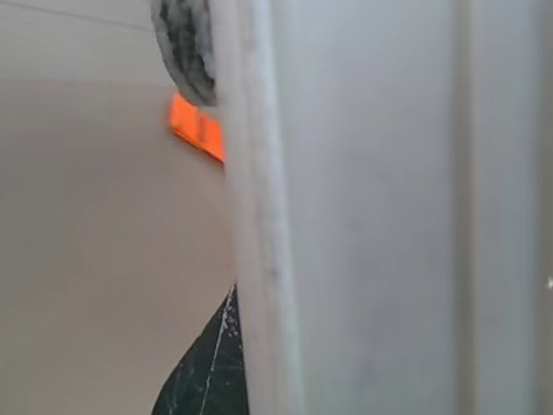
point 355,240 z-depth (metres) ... 0.056
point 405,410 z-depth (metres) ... 0.055
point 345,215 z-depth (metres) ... 0.056
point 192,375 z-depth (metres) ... 0.068
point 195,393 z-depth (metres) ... 0.066
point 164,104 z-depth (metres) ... 0.266
